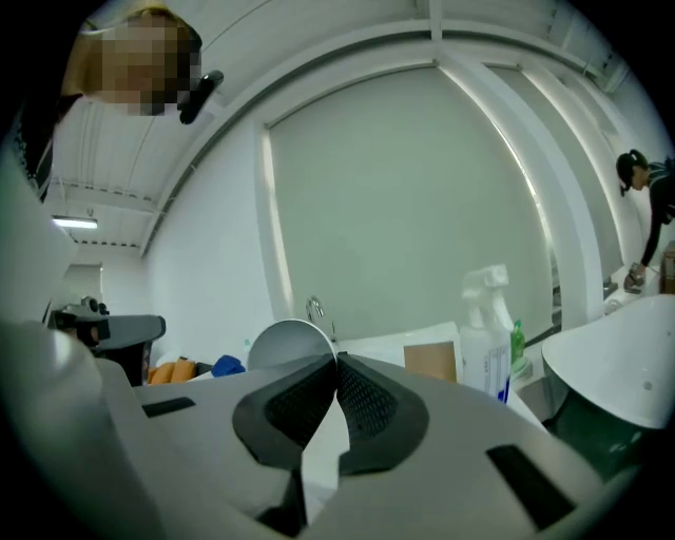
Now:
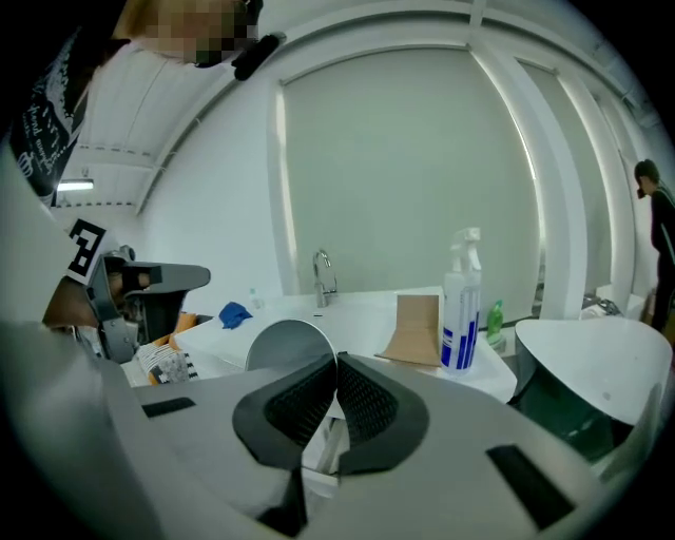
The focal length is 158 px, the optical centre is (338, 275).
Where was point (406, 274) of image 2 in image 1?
[411, 311]
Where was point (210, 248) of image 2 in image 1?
[205, 294]
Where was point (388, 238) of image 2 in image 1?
[387, 274]
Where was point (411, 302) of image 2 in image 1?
[422, 353]
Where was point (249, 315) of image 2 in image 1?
[241, 369]
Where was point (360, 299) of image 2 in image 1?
[361, 347]
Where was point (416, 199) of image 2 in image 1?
[410, 229]
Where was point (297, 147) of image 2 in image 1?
[286, 189]
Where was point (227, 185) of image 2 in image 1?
[220, 230]
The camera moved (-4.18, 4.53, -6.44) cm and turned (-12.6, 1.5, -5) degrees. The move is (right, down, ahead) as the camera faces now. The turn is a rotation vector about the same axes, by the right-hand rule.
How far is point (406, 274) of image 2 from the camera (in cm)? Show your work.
Match in image 1: (411, 311)
Lens distortion: small
Corrected for the turn = (411, 311) rotated by (12.6, -1.5, 5) degrees = (402, 281)
Parallax in y = 281 - 274 = 7 px, too small to triangulate
Depth ≈ 80.1 cm
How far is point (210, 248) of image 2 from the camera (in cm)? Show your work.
Match in image 1: (205, 294)
Lens distortion: too large to triangulate
Depth ≈ 104.2 cm
